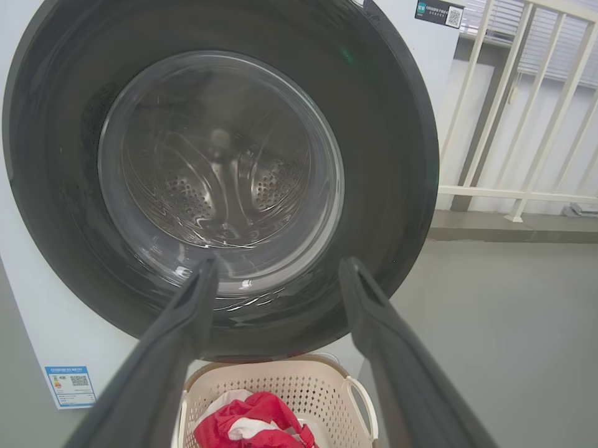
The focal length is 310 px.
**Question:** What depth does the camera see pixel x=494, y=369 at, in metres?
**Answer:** 0.816 metres

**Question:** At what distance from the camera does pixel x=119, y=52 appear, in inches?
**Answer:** 12.5 inches

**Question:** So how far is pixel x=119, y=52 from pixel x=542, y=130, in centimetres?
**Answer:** 205.8 centimetres

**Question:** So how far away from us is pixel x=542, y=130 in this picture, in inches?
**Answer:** 66.5 inches

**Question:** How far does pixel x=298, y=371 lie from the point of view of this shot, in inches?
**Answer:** 22.9 inches

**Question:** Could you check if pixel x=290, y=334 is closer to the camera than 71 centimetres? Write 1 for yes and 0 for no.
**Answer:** 1

